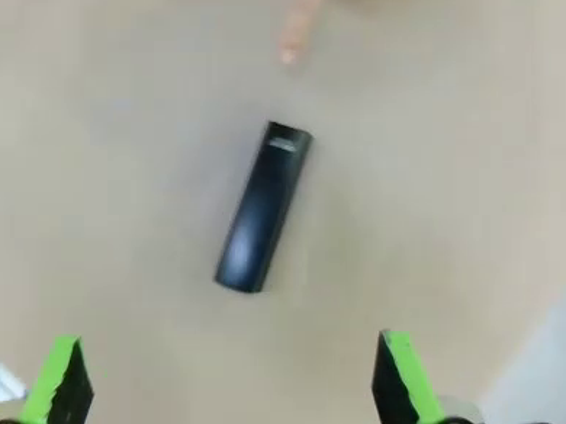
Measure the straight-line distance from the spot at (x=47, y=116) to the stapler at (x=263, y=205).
19.3cm

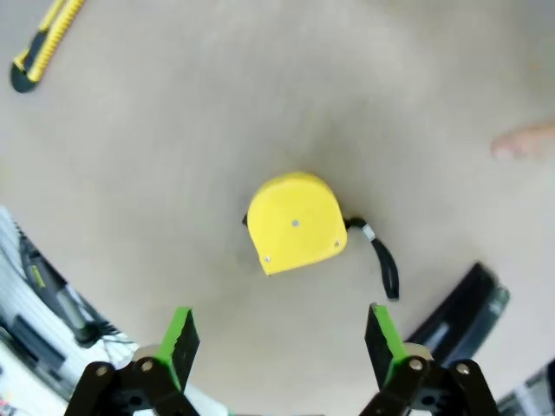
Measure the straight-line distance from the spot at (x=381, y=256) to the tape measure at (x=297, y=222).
6.7cm

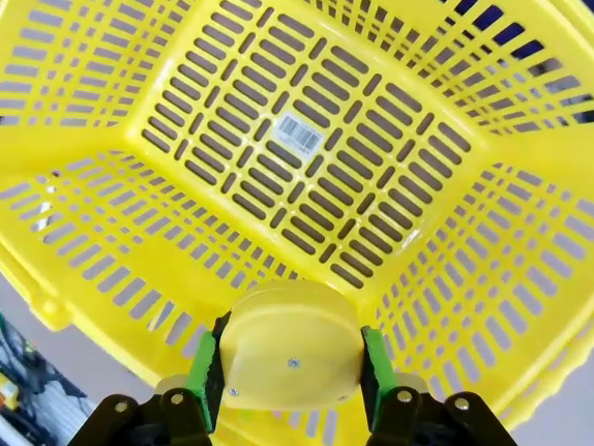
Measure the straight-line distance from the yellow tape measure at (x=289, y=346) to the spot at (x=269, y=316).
1.4cm

